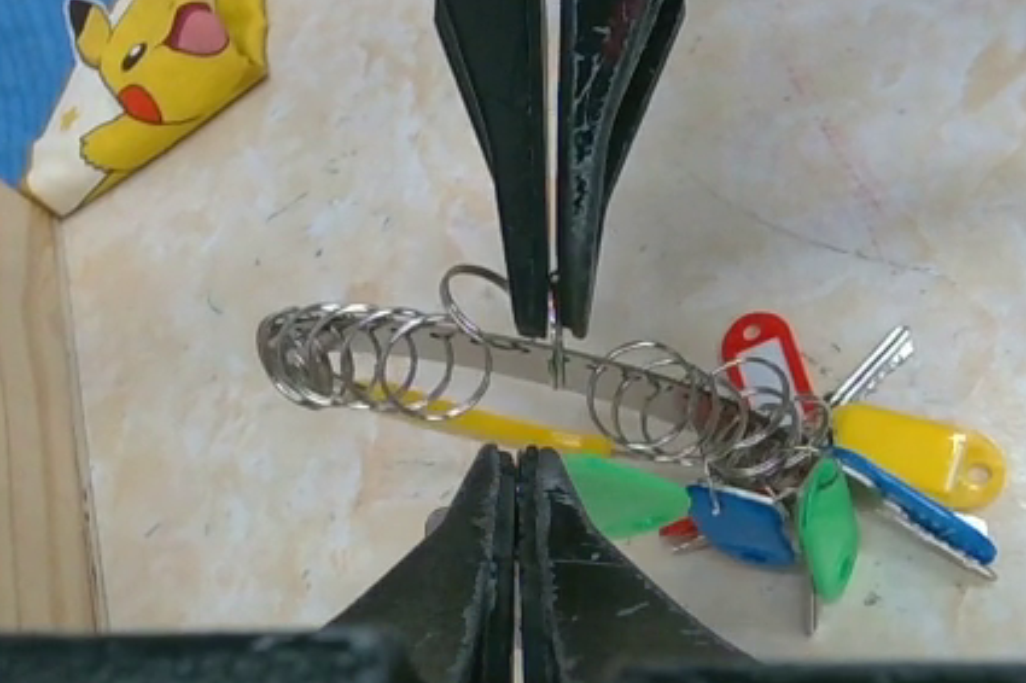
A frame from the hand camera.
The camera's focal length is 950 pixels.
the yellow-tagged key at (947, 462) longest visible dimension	45 millimetres.
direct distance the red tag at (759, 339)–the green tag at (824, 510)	75 millimetres.
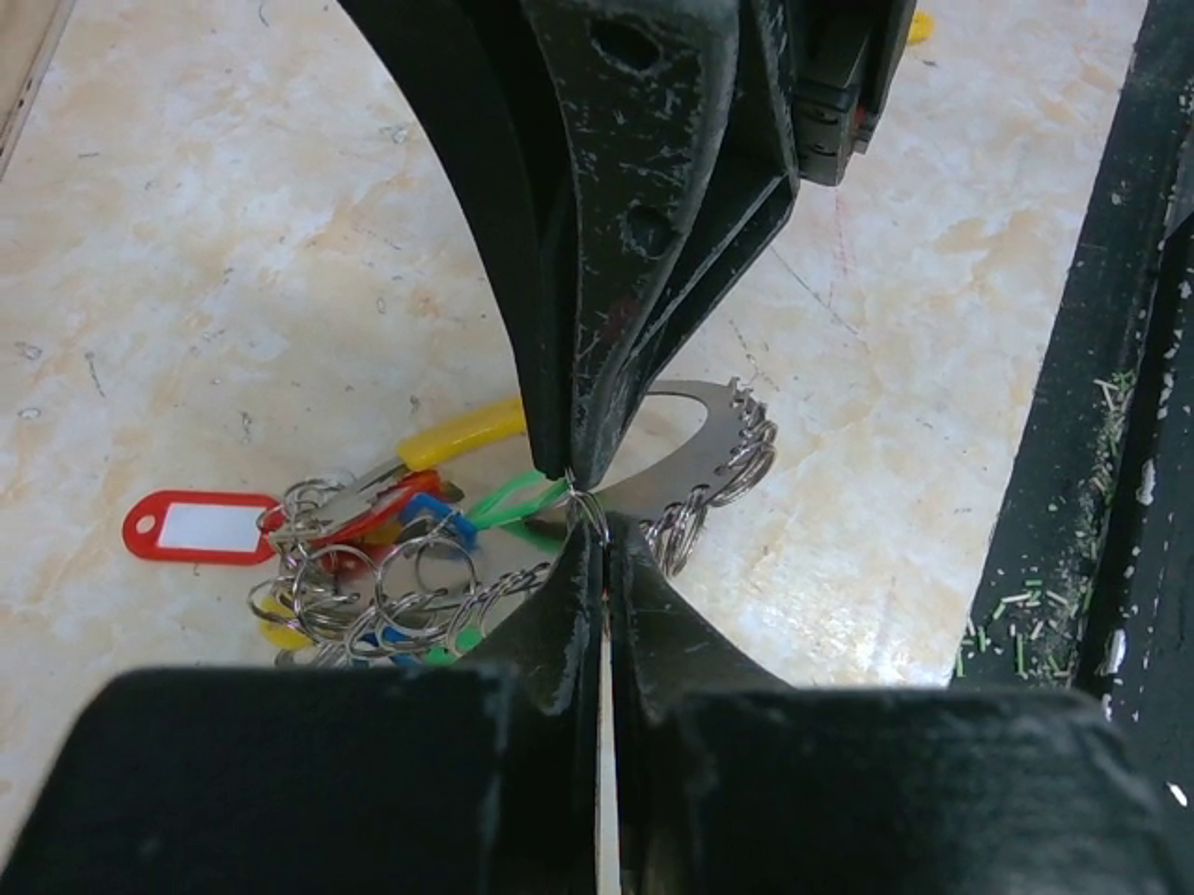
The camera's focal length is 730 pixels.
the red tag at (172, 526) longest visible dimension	40 millimetres.
